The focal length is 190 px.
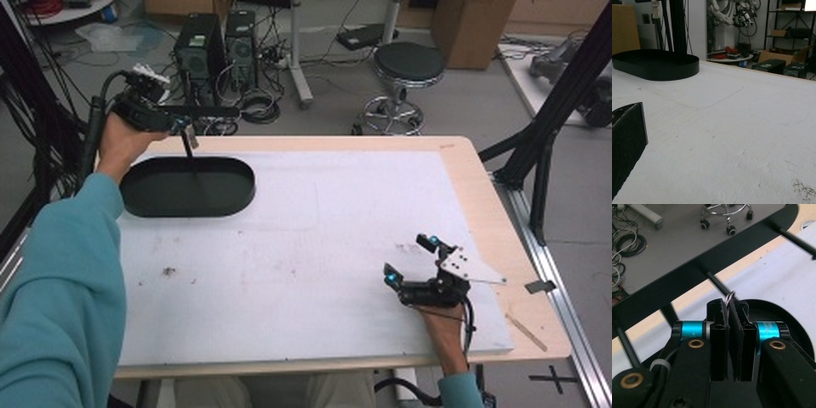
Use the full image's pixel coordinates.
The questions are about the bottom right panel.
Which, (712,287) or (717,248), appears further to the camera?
(712,287)

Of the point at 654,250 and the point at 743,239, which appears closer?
the point at 743,239

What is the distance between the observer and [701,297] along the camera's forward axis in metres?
0.34

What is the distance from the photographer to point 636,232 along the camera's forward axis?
1.41m

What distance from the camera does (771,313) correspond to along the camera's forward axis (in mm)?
297

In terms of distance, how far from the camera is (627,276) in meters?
1.23

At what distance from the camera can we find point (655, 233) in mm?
1400

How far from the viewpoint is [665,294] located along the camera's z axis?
12.3 cm

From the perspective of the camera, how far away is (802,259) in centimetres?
35.9

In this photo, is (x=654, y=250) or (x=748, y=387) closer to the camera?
(x=748, y=387)

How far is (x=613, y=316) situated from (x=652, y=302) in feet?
0.08

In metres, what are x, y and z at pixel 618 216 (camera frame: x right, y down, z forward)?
(-0.800, -0.750, 1.506)

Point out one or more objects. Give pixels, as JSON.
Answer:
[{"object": "small metal ring", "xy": [730, 296]}]

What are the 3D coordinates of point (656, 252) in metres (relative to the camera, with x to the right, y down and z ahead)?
(-0.414, -0.389, 1.313)

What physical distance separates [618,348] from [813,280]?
35.8 cm

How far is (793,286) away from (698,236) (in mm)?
1160

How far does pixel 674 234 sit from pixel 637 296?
4.621 ft

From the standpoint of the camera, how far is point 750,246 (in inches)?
5.58
